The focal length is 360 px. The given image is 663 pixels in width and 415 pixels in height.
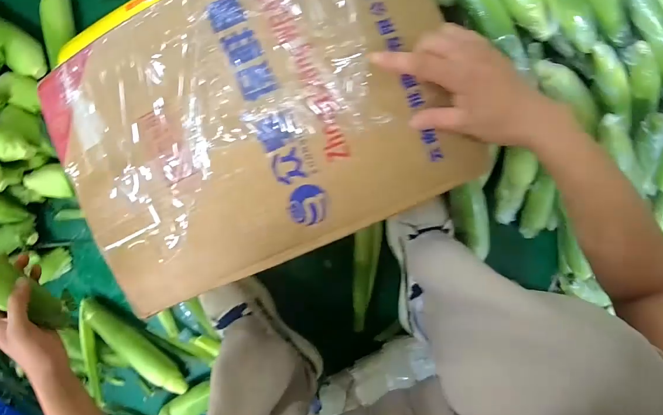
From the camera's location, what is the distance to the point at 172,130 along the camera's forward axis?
311 millimetres

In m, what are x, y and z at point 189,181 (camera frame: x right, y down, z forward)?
(-0.136, -0.025, 0.329)

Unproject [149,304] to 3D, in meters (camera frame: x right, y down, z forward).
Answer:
(-0.197, 0.107, 0.348)

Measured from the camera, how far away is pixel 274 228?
35.4 cm

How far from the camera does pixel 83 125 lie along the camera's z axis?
0.297 meters

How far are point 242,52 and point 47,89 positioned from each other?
0.730ft

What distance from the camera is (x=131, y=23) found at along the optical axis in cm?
29.2

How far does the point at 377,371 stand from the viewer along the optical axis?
0.566m

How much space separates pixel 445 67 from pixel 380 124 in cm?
8.9

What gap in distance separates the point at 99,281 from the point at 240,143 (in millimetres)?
446

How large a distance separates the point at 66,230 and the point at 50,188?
104mm

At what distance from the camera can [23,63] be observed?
0.394 meters

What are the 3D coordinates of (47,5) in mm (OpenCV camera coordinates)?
(-446, -332, 373)

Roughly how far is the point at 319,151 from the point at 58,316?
33.5 cm

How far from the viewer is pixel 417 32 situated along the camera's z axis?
32.5 centimetres

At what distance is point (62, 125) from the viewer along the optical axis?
0.958 ft

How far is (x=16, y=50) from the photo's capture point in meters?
0.393
